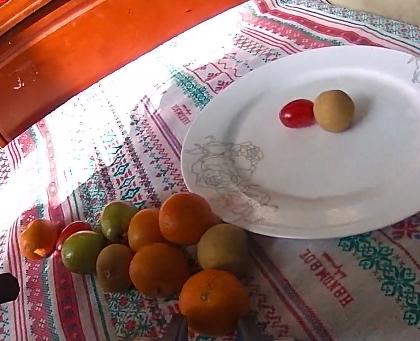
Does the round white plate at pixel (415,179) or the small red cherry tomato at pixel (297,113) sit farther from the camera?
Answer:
The small red cherry tomato
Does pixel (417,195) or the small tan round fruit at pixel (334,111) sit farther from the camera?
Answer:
The small tan round fruit at pixel (334,111)
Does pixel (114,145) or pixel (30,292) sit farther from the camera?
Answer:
Pixel (114,145)
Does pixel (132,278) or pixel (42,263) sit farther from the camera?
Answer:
Pixel (42,263)
